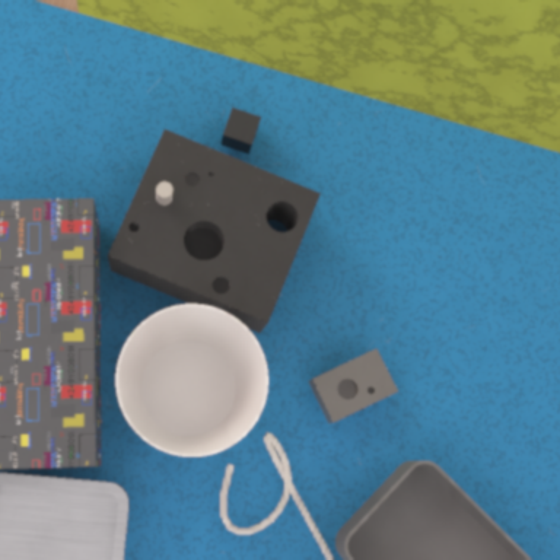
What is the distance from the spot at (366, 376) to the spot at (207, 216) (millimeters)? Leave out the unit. 194
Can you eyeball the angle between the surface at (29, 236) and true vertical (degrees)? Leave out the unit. 90
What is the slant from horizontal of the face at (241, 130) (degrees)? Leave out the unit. 1
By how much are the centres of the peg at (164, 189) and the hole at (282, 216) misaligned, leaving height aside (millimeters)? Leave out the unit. 100
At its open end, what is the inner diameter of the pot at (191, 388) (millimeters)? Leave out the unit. 115
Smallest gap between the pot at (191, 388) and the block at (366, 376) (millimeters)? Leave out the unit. 55
